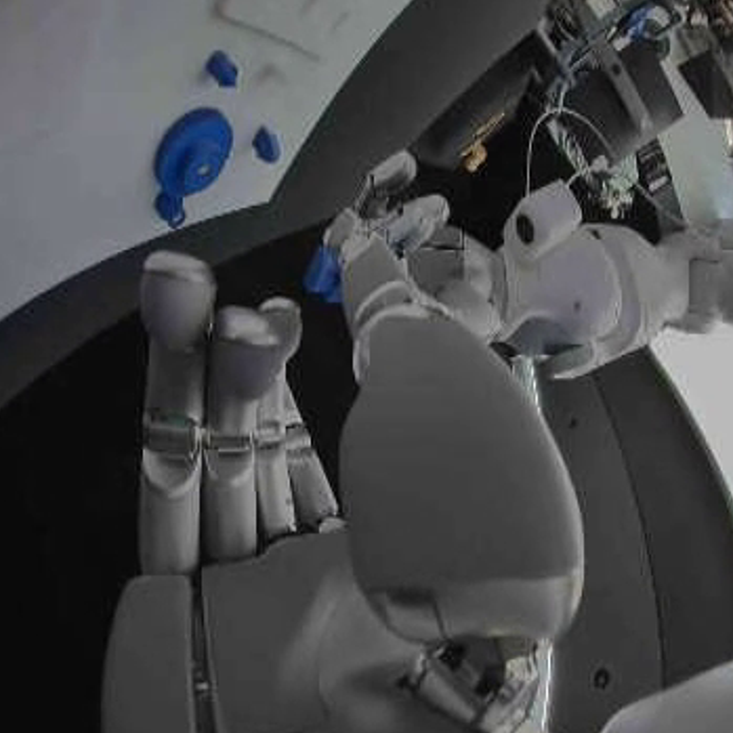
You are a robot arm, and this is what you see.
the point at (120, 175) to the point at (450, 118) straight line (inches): 54
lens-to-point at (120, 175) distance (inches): 5
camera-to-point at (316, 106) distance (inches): 9
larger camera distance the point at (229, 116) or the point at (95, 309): point at (95, 309)
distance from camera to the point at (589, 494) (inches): 66
